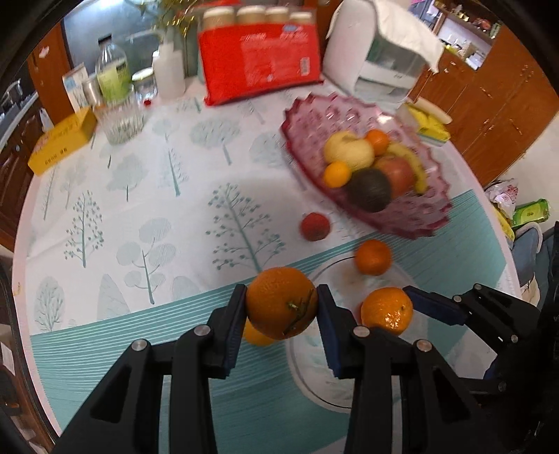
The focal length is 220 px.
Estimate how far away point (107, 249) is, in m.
0.213
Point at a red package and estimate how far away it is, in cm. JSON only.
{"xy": [247, 60], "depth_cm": 28.9}
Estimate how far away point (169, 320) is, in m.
0.197
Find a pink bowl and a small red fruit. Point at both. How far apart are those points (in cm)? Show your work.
Pink bowl: at (313, 118), depth ≈ 29.8 cm
Small red fruit: at (315, 224), depth ≈ 23.7 cm
Gap across the image ≈ 17.2 cm
Depth gap = 29.8 − 23.7 = 6.1 cm
Total distance = √(gap across the image² + depth gap²) = √(17.2² + 6.1²) = 18.2 cm
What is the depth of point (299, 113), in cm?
27.7
